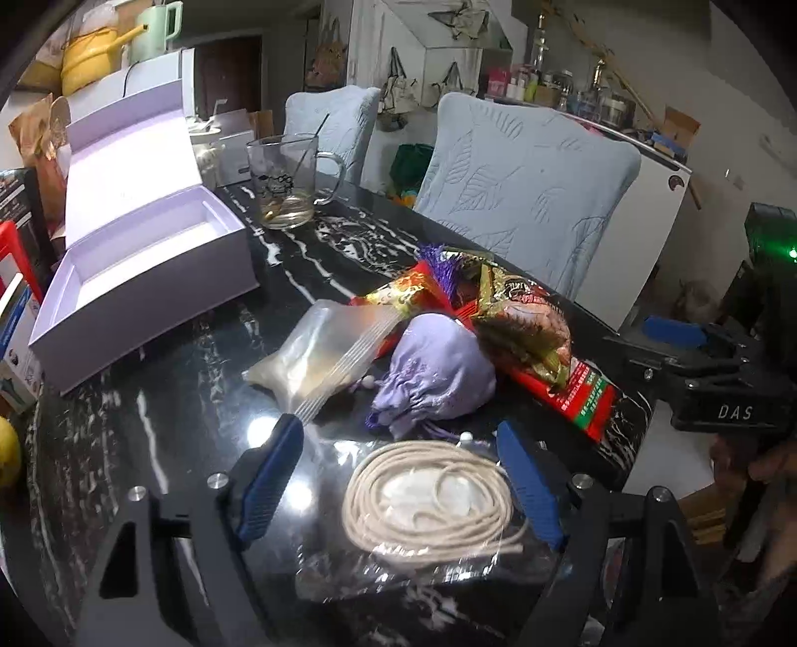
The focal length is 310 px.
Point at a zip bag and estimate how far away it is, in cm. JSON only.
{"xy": [324, 354], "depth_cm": 15.3}
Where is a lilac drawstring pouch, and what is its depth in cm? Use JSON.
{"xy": [434, 377], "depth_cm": 15.1}
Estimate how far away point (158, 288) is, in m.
0.179
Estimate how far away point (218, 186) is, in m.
0.486
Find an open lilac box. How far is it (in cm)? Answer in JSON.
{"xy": [145, 278], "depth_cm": 16.7}
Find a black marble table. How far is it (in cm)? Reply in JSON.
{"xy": [165, 397], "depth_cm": 15.9}
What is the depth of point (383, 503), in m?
0.119
